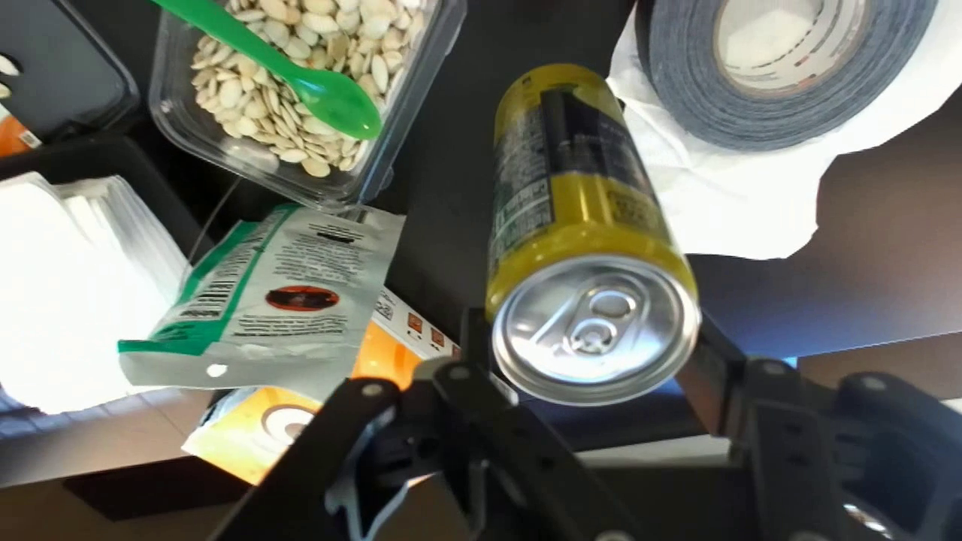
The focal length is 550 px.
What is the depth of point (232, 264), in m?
0.365
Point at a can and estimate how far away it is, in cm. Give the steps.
Location: (592, 312)
Edges: (489, 252), (663, 217)
Apparent span = √((663 - 489)² + (252 - 217)²) = 177 px
True span ≈ 4.6 cm
Distance = focal length · true span / apparent span = 550 · 4.6 / 177 = 14.3 cm
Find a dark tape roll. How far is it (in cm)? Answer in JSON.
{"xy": [742, 119], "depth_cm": 34.7}
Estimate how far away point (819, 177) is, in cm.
41.0
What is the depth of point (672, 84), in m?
0.334
